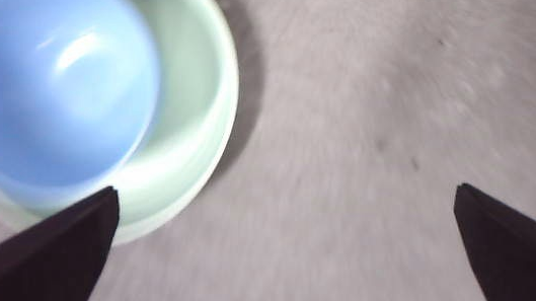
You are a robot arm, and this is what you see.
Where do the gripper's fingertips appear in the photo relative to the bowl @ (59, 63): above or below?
below
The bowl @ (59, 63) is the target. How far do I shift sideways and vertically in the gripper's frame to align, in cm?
15.7 cm to the left / 2.5 cm down
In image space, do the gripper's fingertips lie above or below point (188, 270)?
above
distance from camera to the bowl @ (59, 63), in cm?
31.7 cm
